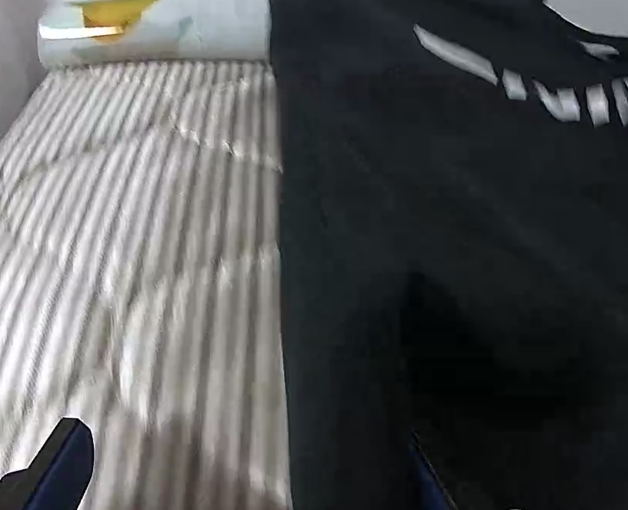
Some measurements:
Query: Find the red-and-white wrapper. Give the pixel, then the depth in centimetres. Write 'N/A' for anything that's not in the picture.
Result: N/A
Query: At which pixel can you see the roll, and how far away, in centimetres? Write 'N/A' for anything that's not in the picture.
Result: x=155, y=25, 27.9 centimetres
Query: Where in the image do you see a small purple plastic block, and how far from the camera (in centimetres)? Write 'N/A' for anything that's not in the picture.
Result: N/A
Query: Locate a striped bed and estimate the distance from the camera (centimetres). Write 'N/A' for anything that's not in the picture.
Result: x=125, y=260, 19.0 centimetres
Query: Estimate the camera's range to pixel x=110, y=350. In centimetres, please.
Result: 16.2 centimetres
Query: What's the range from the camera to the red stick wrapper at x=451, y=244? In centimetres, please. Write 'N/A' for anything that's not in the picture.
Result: N/A
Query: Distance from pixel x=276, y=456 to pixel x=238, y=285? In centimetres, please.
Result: 7.2 centimetres
